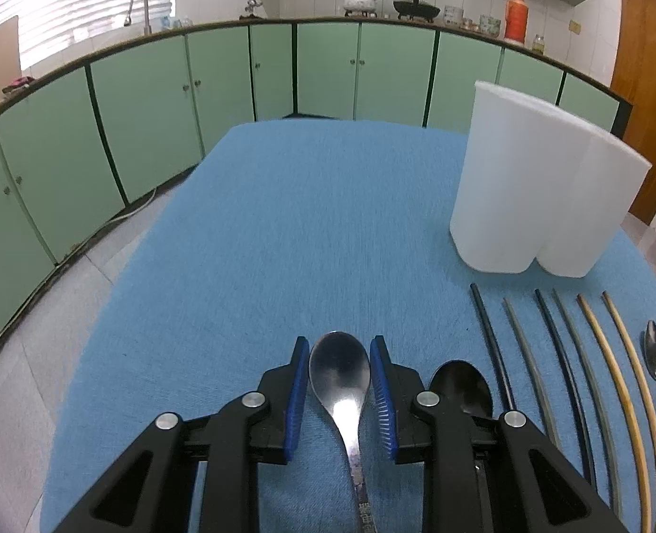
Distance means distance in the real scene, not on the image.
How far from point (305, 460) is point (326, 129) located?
375 mm

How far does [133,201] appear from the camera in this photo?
110.2 cm

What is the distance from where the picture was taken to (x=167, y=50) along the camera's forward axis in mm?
854

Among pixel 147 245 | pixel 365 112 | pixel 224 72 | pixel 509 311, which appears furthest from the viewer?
pixel 365 112

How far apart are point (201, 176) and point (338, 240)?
17.8 cm

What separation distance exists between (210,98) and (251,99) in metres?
0.34

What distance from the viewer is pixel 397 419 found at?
6.9cm

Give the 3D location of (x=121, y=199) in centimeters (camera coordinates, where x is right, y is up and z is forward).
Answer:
(-92.3, 30.0, 103.3)

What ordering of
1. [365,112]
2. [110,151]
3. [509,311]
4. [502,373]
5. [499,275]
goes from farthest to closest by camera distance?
[365,112] > [110,151] > [499,275] > [509,311] > [502,373]

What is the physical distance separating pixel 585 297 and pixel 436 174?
19.4 centimetres

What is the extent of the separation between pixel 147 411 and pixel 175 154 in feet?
4.56

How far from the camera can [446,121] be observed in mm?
1457

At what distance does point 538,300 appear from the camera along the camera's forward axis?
167 millimetres

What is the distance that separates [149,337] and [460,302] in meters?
0.19

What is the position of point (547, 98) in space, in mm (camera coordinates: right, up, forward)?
(1158, 913, 1025)

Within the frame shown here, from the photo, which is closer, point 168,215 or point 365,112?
point 168,215

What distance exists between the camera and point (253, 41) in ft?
4.11

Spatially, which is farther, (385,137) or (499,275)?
(385,137)

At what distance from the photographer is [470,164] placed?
0.543 feet

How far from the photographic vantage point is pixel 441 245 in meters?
0.20

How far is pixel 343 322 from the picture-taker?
15.8 centimetres

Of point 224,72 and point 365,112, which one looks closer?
point 224,72

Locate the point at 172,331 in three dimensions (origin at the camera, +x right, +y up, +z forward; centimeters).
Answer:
(-9.2, -3.8, 15.2)
